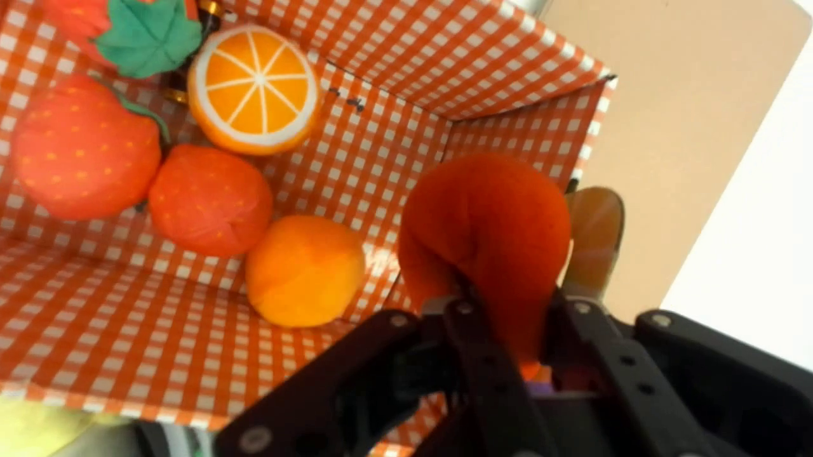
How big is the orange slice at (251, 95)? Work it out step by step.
Actual span ≈ 5.7 cm
Endpoints: (219, 145), (287, 40)
Span in pixels = sqrt((287 - 219)^2 + (145 - 40)^2) = 125 px
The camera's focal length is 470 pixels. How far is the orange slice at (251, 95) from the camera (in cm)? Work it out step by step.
Distance = focal length * actual span / span in pixels = 470 * 5.7 / 125 = 21.4 cm
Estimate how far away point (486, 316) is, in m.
0.125
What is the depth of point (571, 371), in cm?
11.1
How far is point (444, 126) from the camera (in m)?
0.269
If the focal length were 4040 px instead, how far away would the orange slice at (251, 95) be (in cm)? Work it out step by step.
Distance = focal length * actual span / span in pixels = 4040 * 5.7 / 125 = 184.2 cm
